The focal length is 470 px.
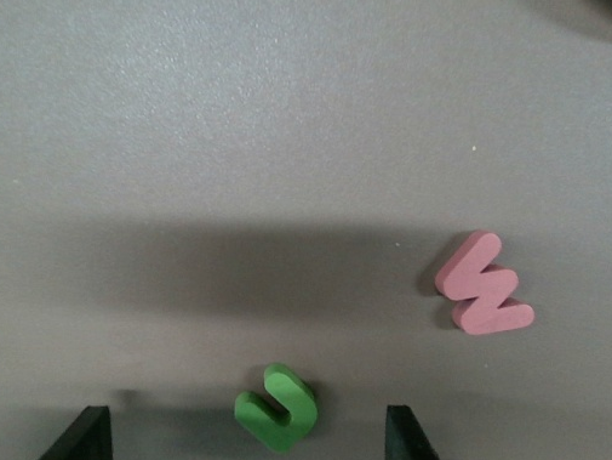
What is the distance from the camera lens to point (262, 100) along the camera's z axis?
148 mm

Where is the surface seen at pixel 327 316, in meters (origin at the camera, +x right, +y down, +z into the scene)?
(0.007, 0.029, 0.161)

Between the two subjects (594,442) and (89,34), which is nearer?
(89,34)

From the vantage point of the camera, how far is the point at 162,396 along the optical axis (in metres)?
0.16

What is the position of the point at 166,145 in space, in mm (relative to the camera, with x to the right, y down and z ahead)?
(-44, -27, 147)

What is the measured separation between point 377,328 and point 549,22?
11.4 centimetres

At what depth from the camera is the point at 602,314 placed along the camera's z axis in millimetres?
172

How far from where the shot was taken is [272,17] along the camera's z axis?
0.14 meters

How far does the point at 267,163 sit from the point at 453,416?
0.11 m

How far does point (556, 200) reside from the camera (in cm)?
16.4

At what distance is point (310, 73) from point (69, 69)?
74 mm

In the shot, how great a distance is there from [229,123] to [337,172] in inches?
1.50

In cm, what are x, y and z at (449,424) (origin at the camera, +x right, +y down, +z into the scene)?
(5.2, 7.1, 17.2)

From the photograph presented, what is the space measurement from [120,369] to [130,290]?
0.03 meters

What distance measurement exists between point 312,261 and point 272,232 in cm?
1.7

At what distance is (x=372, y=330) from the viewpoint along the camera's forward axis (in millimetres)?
163

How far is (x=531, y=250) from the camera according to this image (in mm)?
165

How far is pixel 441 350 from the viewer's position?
16.7 cm

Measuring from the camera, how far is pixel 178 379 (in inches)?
6.23

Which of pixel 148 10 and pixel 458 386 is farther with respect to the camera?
pixel 458 386

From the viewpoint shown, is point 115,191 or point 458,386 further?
point 458,386
